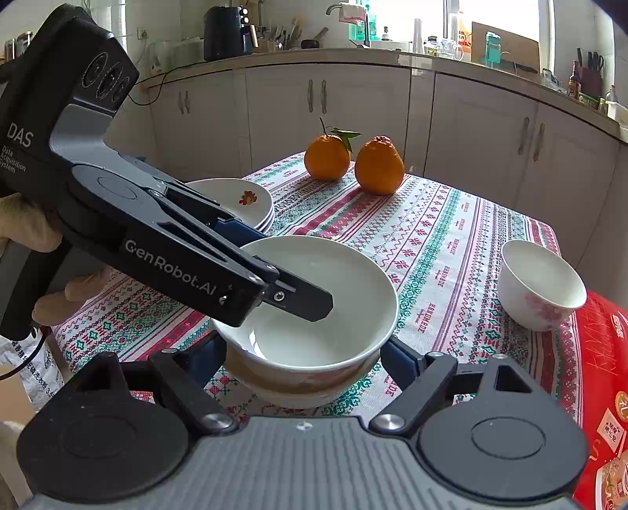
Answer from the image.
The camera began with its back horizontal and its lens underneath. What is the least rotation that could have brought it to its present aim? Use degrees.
54

